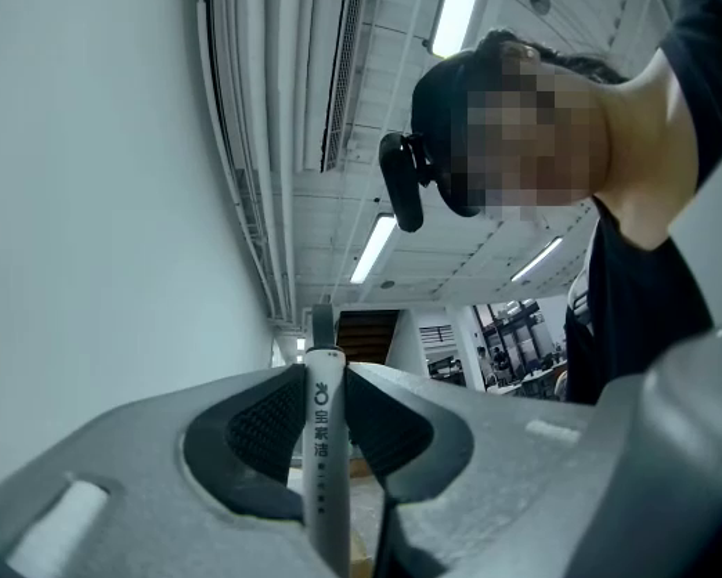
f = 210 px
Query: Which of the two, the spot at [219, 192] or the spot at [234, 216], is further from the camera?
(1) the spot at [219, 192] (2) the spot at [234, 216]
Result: 2
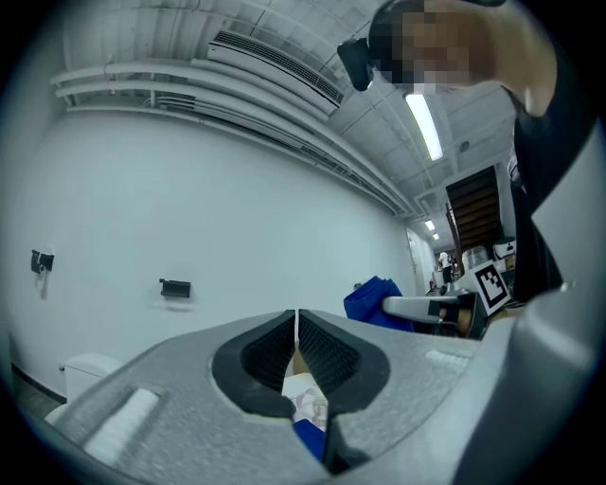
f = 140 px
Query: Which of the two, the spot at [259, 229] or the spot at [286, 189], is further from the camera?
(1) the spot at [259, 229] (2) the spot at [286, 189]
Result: 2
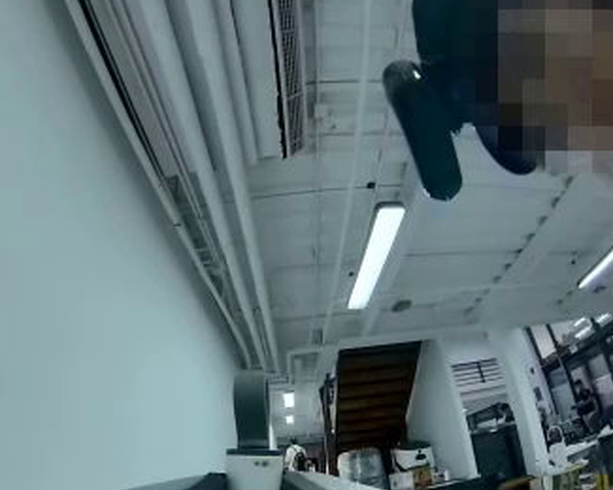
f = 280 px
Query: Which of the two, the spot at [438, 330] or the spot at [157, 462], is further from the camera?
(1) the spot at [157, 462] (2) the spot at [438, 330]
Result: 2
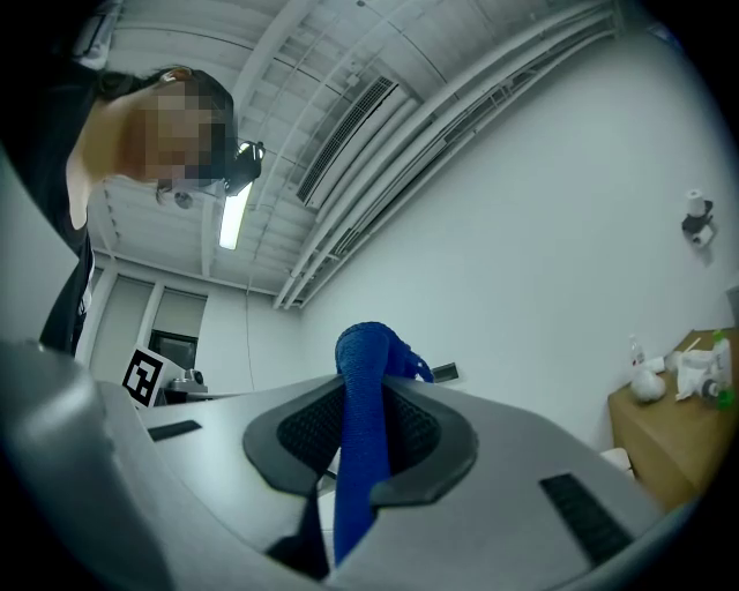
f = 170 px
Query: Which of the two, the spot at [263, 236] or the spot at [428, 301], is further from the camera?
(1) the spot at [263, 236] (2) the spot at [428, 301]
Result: 1
